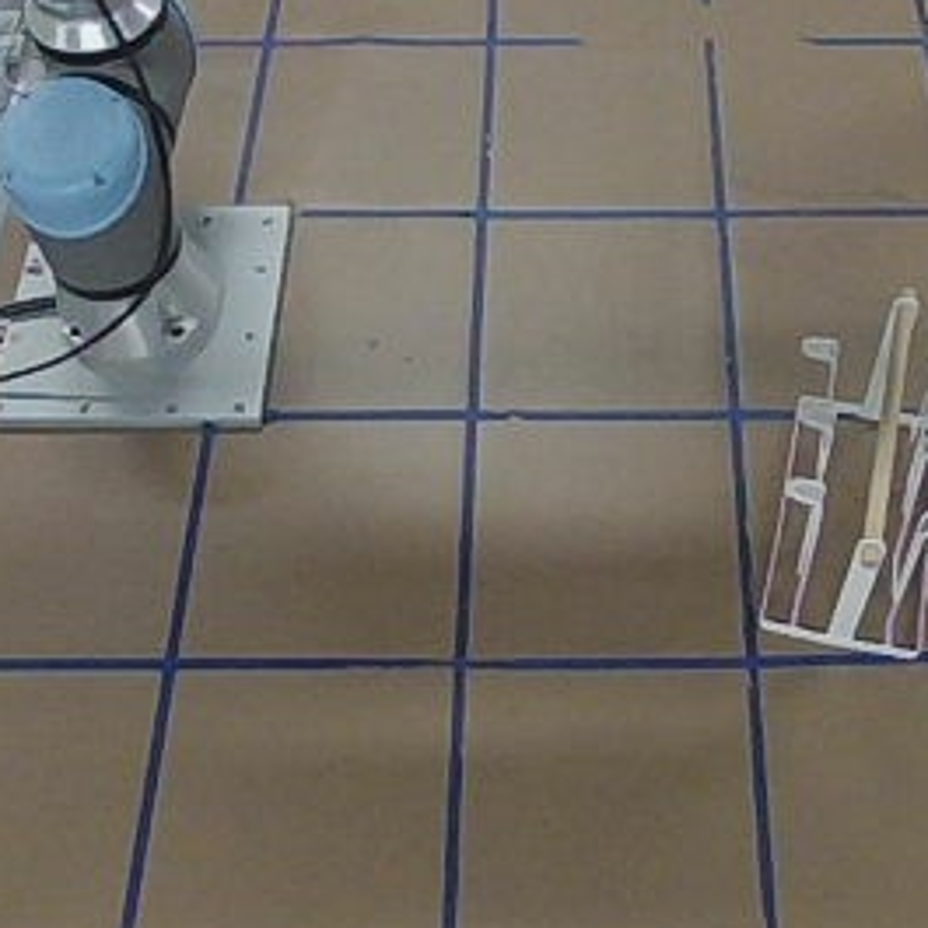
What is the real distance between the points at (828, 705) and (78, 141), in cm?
75.5
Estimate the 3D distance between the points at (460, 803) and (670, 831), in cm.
16.5
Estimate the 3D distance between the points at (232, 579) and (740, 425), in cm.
46.9
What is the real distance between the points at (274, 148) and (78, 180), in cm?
35.0
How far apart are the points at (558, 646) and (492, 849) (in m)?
0.17
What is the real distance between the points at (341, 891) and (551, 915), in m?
0.16
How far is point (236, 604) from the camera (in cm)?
108.9
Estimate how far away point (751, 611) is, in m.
1.08
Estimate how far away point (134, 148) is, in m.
1.04
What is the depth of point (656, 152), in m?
1.34
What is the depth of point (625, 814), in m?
1.00
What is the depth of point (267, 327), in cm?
122.0
